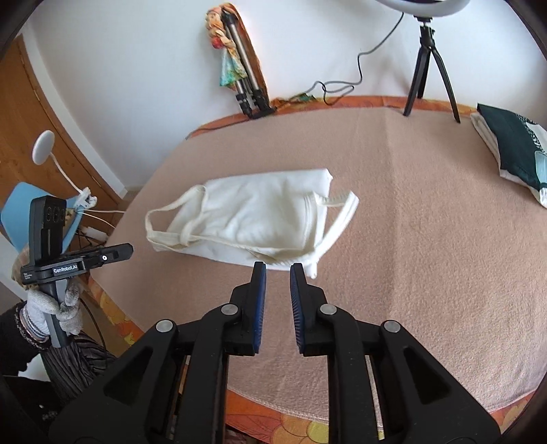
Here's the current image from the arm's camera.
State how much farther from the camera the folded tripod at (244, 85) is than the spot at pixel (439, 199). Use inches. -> 11 inches
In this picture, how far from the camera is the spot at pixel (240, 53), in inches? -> 16 inches
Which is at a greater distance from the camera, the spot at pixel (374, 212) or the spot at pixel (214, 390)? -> The spot at pixel (374, 212)
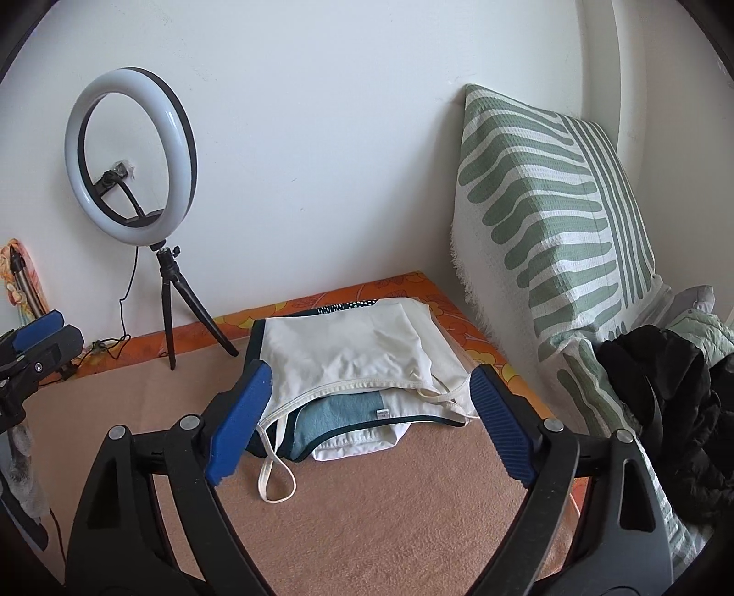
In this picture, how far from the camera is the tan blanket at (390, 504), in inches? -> 9 inches
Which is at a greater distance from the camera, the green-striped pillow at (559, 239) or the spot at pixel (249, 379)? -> The green-striped pillow at (559, 239)
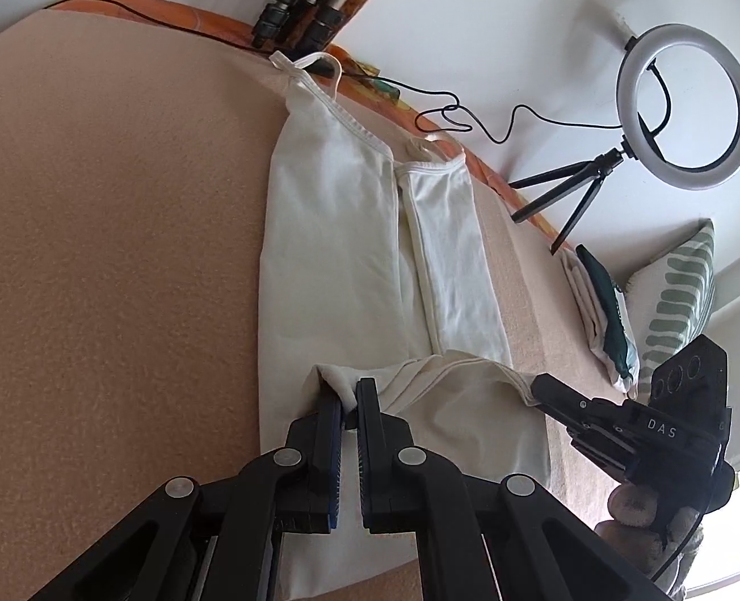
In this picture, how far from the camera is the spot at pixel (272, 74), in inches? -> 10 inches
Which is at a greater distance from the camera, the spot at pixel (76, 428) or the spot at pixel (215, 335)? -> The spot at pixel (215, 335)
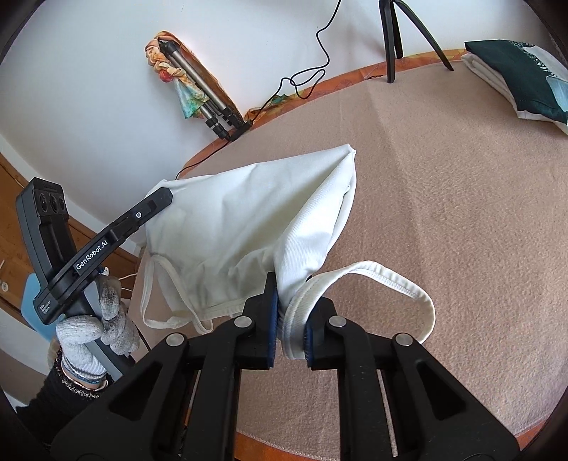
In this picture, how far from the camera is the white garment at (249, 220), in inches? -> 6 inches
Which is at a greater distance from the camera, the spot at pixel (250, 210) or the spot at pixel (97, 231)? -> The spot at pixel (97, 231)
